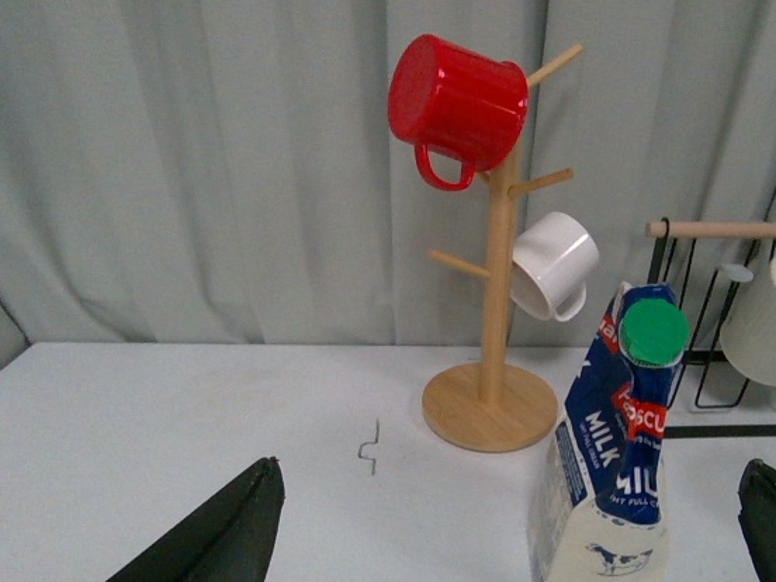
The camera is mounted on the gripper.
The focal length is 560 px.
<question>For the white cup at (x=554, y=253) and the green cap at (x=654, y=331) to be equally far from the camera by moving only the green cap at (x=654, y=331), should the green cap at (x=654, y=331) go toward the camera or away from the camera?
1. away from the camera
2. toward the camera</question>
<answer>1</answer>
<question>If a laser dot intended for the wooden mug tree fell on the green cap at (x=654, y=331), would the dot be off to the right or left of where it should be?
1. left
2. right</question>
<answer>2</answer>
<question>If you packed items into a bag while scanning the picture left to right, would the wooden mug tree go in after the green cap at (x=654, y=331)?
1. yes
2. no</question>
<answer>2</answer>
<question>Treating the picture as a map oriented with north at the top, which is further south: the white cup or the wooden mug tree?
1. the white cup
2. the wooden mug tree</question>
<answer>2</answer>
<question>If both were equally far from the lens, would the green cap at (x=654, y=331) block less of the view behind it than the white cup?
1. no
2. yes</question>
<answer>2</answer>
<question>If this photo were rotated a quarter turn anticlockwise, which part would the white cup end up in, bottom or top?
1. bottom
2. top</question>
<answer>2</answer>
